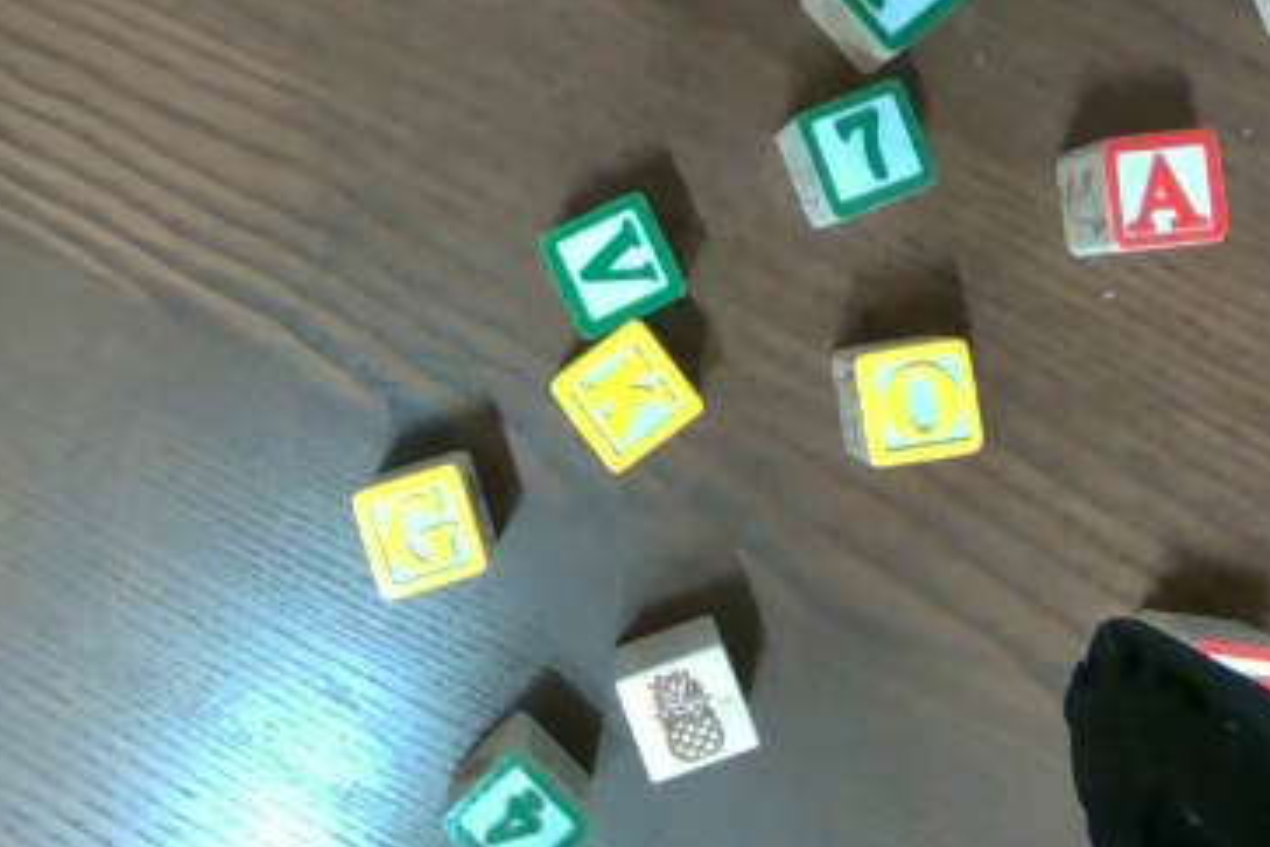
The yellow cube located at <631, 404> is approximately 0.029 meters in width.
